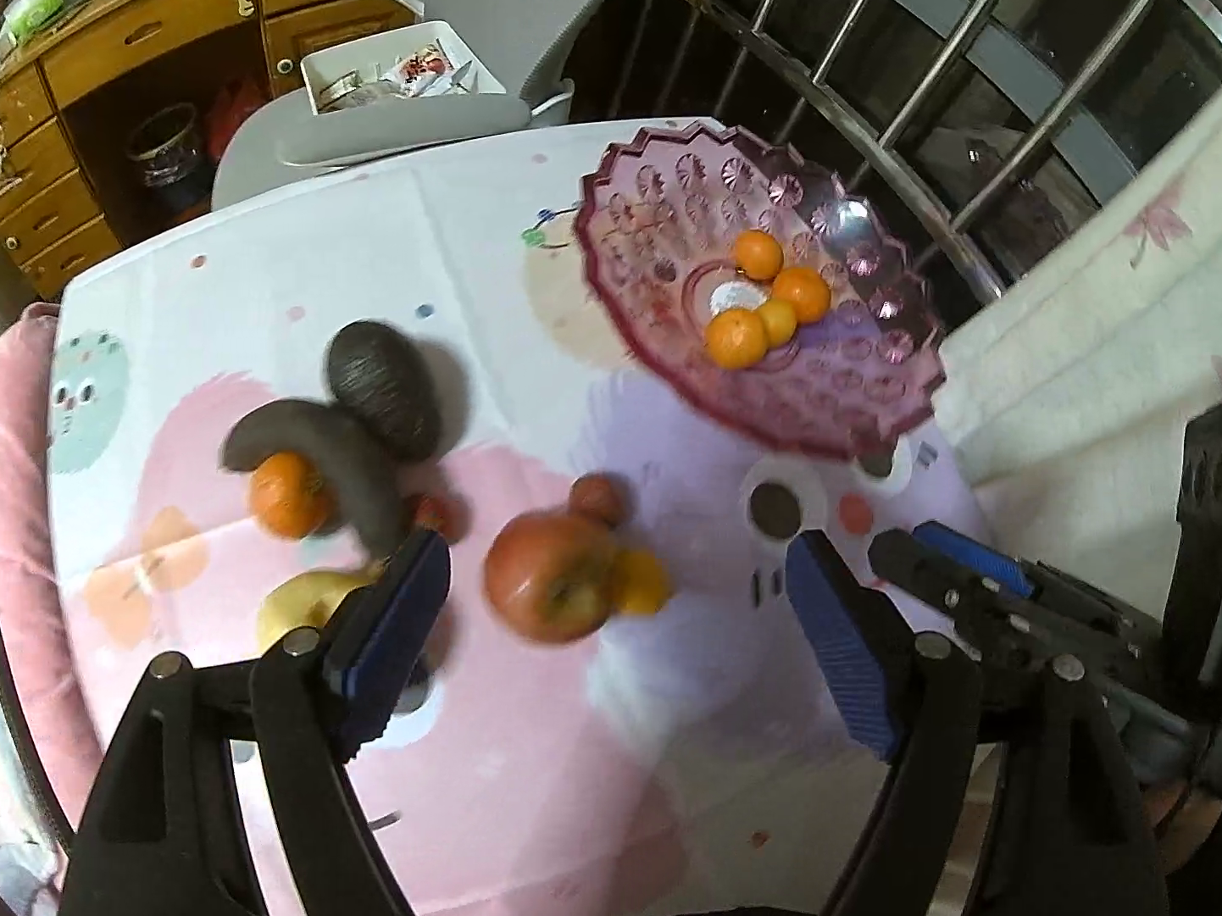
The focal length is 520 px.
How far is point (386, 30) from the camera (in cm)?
80.5
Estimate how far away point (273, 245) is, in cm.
31.5
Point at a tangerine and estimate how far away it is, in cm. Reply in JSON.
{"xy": [800, 286], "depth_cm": 35.5}
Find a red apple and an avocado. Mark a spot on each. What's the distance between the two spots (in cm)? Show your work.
Red apple: at (551, 562), depth ≈ 21.7 cm
Avocado: at (376, 371), depth ≈ 24.4 cm
Gap across the image ≈ 12.5 cm
Depth gap = 24.4 - 21.7 = 2.7 cm
Total distance = √(gap across the image² + depth gap²) = √(12.5² + 2.7²) = 12.8 cm
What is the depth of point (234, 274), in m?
0.298
